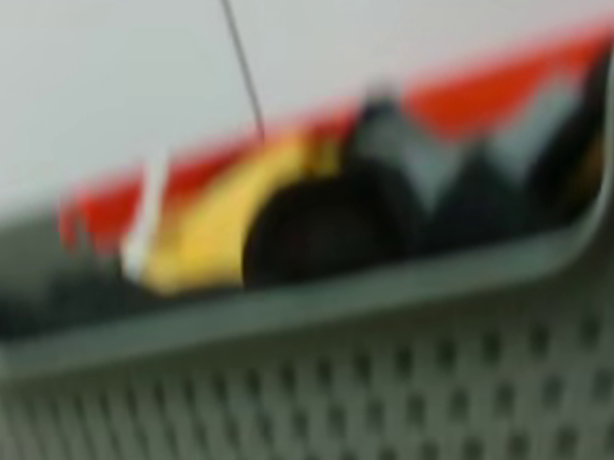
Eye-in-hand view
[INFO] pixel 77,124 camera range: 75.8 cm.
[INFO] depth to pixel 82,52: 74.5 cm.
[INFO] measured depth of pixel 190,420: 34.2 cm.
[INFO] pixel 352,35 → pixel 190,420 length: 35.8 cm.
